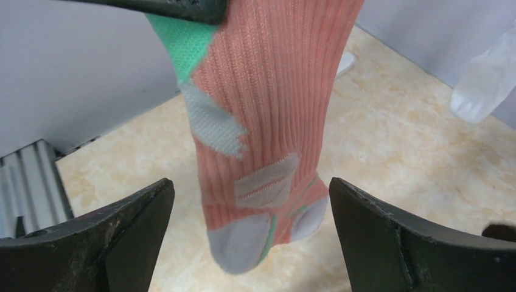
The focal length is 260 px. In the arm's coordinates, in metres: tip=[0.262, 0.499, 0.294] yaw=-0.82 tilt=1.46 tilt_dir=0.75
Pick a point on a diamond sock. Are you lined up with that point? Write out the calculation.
Diamond sock: pixel (257, 64)
Spot straight below the gripper: (251, 184)
Error right in the picture ≈ 0.006 m
Error up in the picture ≈ 0.001 m
Picture right, in the arm's axes = (cos(yaw), sin(yaw)) = (cos(-0.82), sin(-0.82)) = (0.682, -0.731)
Picture up, in the arm's axes = (-sin(yaw), cos(yaw)) = (0.731, 0.682)
Move = error right · picture right + error up · picture up = 0.006 · (0.682, -0.731) + 0.001 · (0.731, 0.682) = (0.005, -0.004) m
Target = tip + move = (0.262, 0.499) + (0.005, -0.004) = (0.267, 0.495) m
Length of the move = √(0.005² + (-0.004)²) = 0.006 m
Lined up (within 0.02 m)? 0.006 < 0.02, so yes
